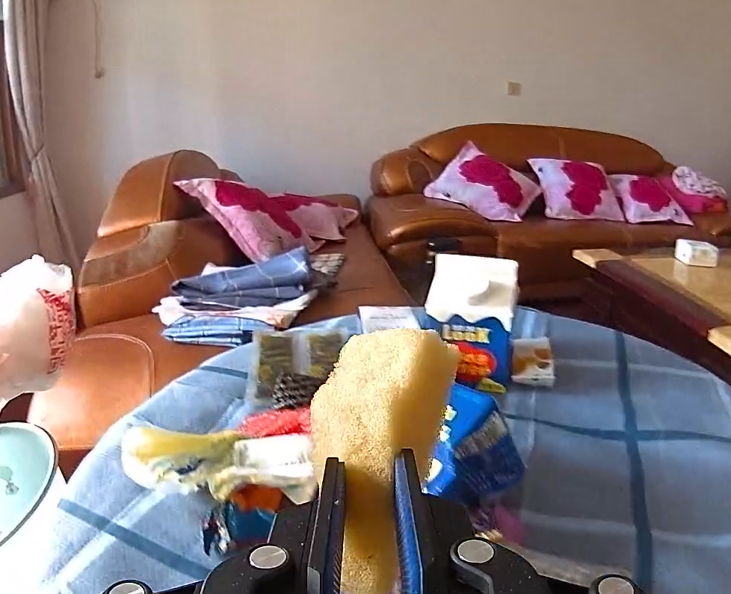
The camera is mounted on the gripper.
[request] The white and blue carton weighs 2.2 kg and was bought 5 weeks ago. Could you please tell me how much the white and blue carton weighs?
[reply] It weighs 2.2 kg.
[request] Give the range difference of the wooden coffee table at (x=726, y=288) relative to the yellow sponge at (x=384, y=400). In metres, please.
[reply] 0.936 meters.
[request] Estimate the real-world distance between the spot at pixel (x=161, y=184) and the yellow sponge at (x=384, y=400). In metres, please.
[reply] 1.614 meters.
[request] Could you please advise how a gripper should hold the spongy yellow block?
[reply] Grip it gently but securely, since soft material squashes and can tear if pinched too hard.
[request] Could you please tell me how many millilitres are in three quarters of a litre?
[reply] Three quarters of a litre is 750 millilitres.
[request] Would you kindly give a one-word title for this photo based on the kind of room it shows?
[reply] Lounge
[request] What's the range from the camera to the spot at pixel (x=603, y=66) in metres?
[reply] 2.594 meters.
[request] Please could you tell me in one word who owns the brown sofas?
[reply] Unknown
